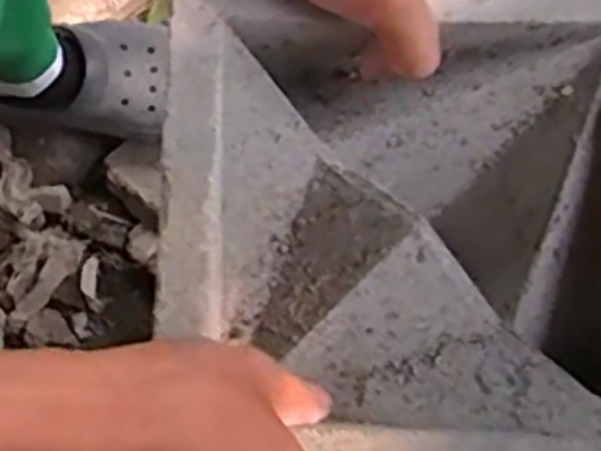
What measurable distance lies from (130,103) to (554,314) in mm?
596

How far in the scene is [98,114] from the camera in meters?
0.90

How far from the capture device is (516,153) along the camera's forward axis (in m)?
0.39

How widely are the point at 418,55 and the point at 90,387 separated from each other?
0.577ft

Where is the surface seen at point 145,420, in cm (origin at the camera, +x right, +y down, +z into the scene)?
(-4.6, 5.7, 27.7)

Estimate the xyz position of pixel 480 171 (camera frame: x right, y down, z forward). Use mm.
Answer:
(76, -23, 404)

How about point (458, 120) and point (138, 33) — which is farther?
point (138, 33)

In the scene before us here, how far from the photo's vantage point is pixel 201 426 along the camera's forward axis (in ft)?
0.94

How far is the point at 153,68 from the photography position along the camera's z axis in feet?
2.99

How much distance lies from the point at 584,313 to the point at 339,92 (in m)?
0.14

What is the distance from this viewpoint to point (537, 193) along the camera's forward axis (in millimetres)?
385

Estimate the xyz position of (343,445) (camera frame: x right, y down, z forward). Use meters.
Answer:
(0.015, 0.078, 0.339)

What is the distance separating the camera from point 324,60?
404 millimetres

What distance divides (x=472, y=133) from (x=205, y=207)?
118 mm

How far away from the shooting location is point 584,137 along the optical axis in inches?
14.98

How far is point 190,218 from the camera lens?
35.3 centimetres

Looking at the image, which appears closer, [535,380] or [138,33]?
[535,380]

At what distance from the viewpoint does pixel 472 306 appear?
1.248 feet

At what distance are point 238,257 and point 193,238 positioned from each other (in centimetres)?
3.6

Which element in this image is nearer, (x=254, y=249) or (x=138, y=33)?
(x=254, y=249)

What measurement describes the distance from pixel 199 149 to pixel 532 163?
5.38 inches
